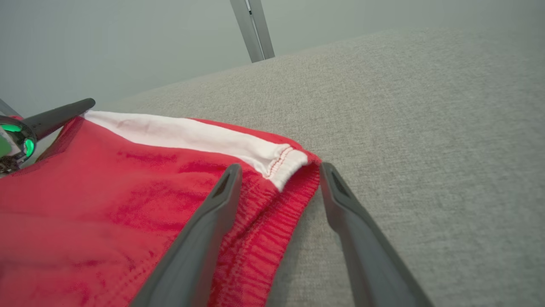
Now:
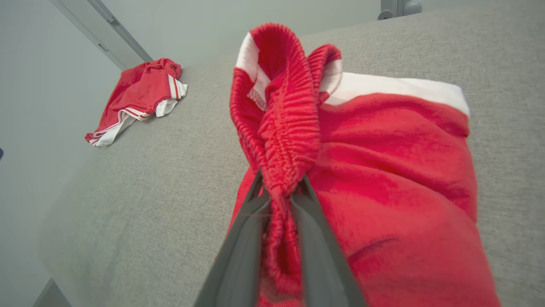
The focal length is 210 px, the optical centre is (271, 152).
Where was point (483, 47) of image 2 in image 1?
[272, 81]
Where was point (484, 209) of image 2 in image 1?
hidden
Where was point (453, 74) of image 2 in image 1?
[244, 104]
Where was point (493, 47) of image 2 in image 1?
[278, 80]
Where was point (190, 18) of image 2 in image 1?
[64, 75]
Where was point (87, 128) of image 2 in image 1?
out of view
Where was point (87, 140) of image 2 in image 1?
out of view
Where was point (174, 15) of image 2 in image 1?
[45, 73]
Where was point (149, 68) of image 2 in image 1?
out of view
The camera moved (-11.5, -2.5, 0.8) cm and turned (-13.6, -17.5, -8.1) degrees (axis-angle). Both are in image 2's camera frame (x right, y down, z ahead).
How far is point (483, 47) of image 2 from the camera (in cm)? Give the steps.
In image 1: (272, 81)
Lens distortion: too large to triangulate
Depth ≈ 18.1 cm
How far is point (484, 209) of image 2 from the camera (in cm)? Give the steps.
In image 1: hidden, so can't triangulate
Depth ≈ 11.8 cm
